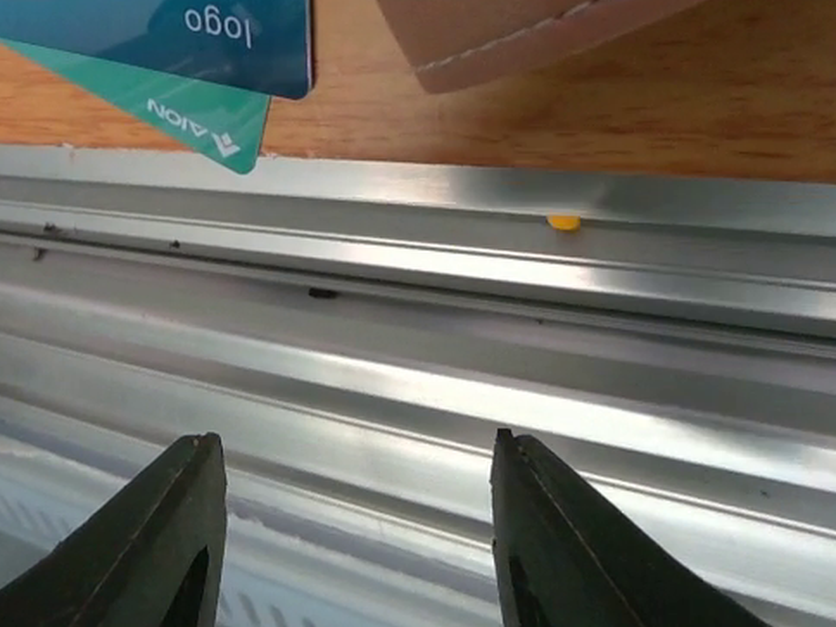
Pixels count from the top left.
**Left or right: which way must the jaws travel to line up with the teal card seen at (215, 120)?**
Left

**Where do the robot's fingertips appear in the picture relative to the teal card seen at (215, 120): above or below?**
Below

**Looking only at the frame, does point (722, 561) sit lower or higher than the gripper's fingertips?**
Lower

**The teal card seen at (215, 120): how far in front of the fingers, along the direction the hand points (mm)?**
38 mm

